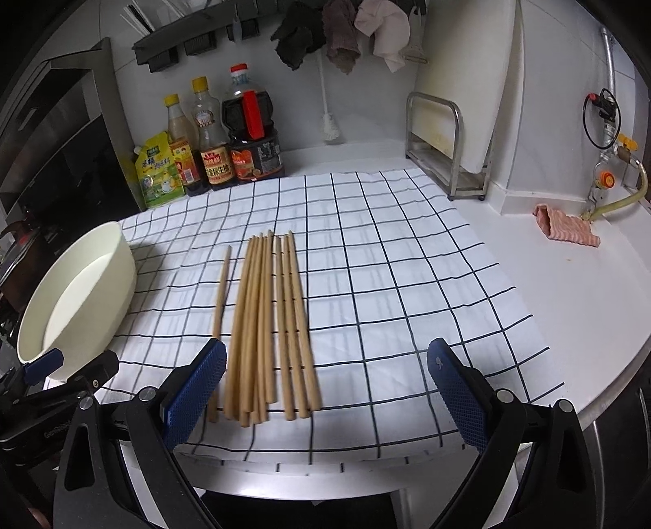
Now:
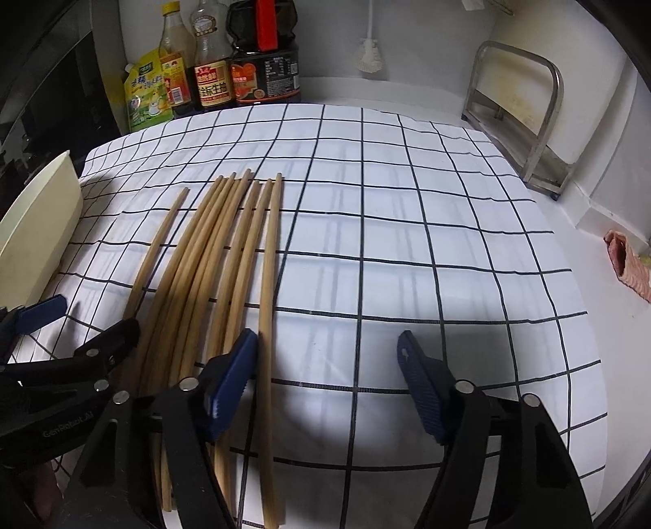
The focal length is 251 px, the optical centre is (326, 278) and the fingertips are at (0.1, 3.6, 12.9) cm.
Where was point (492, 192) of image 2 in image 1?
[424, 211]
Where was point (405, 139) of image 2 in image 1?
[364, 191]
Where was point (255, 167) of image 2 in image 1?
[272, 228]
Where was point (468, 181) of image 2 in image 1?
[407, 209]
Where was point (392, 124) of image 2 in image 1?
[353, 181]
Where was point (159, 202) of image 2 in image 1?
[211, 257]
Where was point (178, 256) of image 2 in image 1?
[244, 284]
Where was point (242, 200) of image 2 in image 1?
[272, 249]
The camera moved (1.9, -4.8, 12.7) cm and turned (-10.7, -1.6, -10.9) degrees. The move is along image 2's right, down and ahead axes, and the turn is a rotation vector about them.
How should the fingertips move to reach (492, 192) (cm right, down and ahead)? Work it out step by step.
In image 1: (424, 211)
Lens distortion: too large to triangulate
Estimated depth ≈ 18.7 cm
Right of the camera ≈ 15.5 cm
Down from the camera ≈ -8.0 cm
From the fingertips = (right, down, depth) − fingertips = (15.5, -8.0, 18.7) − (0.1, 3.6, 12.9) = (15.4, -11.6, 5.8) cm
Between the fingers? no
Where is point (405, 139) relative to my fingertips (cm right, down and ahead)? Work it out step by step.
In image 1: (364, 191)
Lens distortion: too large to triangulate
Estimated depth ≈ 23.7 cm
Right of the camera ≈ 8.7 cm
Down from the camera ≈ -15.3 cm
From the fingertips = (right, down, depth) − fingertips = (8.7, -15.3, 23.7) − (0.1, 3.6, 12.9) = (8.6, -18.9, 10.8) cm
Between the fingers? no
